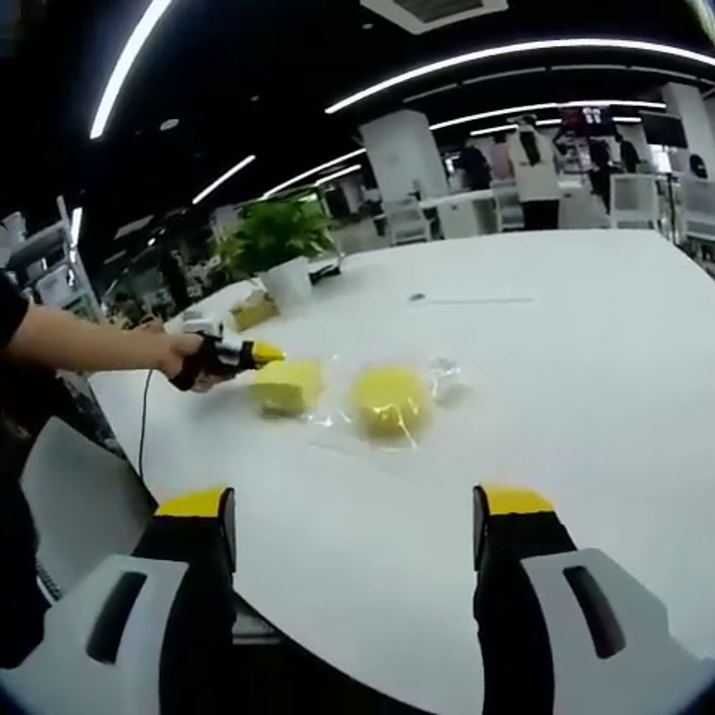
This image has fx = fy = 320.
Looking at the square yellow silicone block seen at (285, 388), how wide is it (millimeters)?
Approx. 99mm
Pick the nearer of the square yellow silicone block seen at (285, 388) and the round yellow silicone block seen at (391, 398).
The round yellow silicone block
